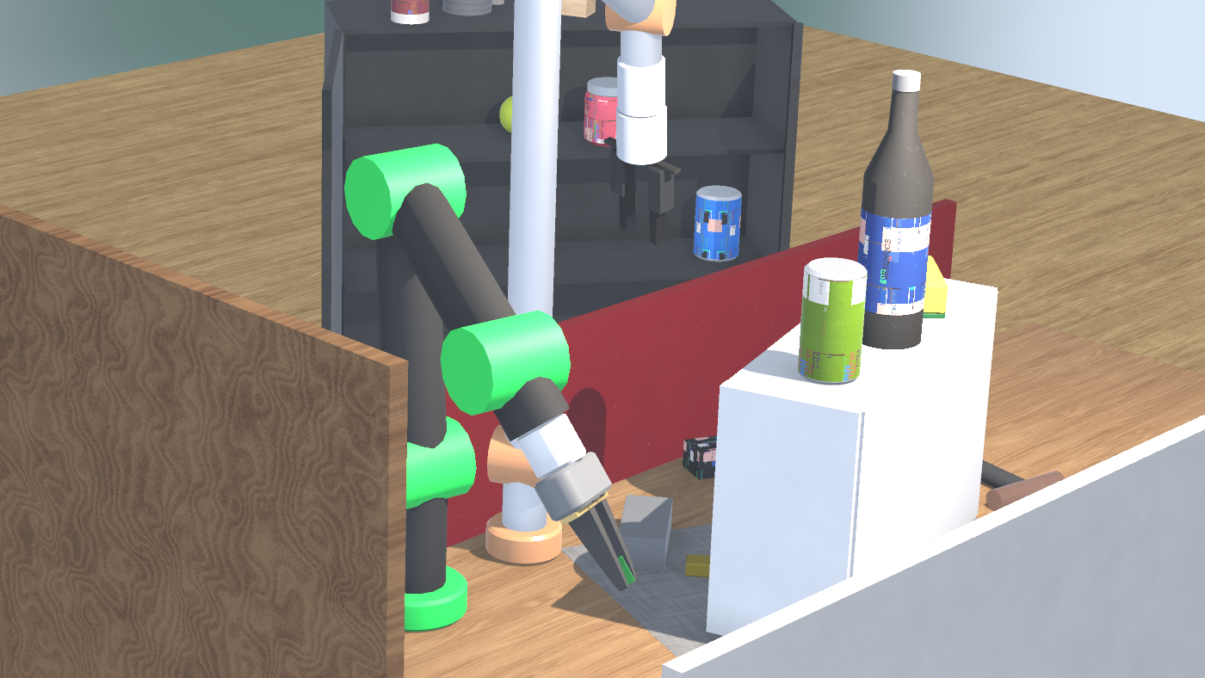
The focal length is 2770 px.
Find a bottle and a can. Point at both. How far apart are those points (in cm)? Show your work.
Bottle: pixel (897, 224), depth ≈ 297.2 cm
Can: pixel (832, 321), depth ≈ 288.4 cm
Difference in the image plane ≈ 12.9 cm
Depth difference = 297.2 - 288.4 = 8.8 cm
Distance = sqrt(difference in the image plane^2 + depth difference^2) = sqrt(12.9^2 + 8.8^2) = 15.6 cm
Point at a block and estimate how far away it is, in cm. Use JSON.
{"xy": [646, 530], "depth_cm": 314.9}
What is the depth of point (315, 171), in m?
7.08
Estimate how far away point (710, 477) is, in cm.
339.7
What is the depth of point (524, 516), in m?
3.13
